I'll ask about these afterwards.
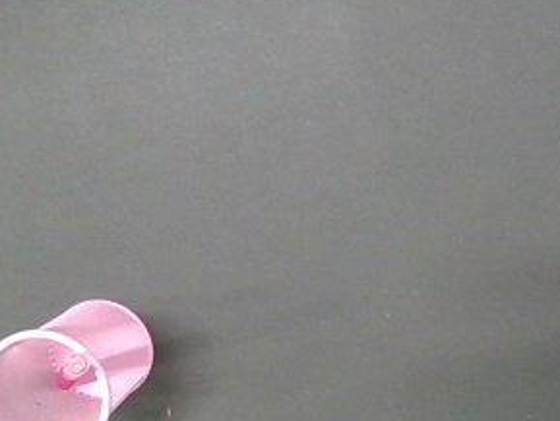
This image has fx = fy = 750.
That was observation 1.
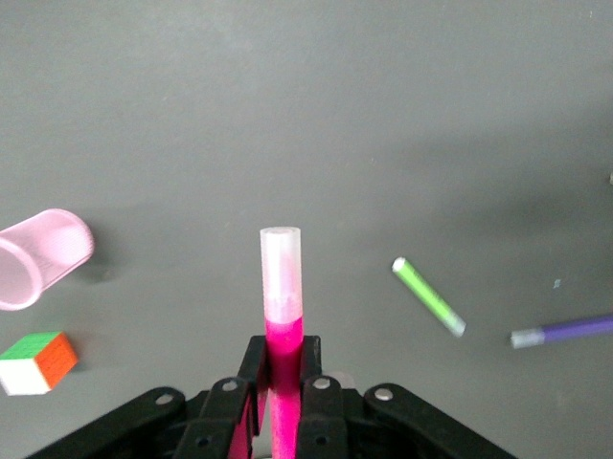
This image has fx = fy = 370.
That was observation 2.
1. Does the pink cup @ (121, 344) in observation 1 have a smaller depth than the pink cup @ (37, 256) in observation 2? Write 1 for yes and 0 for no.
0
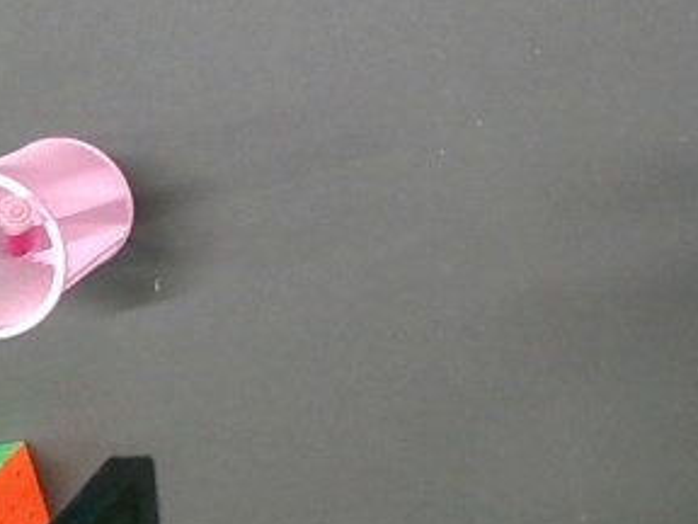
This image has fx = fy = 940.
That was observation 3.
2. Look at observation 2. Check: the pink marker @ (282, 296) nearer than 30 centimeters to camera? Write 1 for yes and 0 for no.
1
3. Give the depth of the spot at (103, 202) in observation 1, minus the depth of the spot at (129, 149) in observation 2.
16.9 centimeters.
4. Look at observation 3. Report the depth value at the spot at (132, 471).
15.3 centimeters.
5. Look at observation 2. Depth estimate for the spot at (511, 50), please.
35.1 centimeters.
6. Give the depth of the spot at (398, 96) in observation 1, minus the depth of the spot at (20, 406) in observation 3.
-9.2 centimeters.
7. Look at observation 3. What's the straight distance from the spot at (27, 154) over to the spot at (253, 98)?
12.6 centimeters.
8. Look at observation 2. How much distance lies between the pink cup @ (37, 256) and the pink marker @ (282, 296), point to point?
38.5 centimeters.
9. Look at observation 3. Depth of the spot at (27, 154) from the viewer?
54.5 centimeters.
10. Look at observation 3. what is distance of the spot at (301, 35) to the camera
53.2 centimeters.
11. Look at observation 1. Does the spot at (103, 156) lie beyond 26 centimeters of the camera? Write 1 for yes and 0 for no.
1
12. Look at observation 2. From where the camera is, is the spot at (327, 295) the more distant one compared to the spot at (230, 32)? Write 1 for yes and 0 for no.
1
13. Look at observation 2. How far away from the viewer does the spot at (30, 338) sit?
55.0 centimeters.
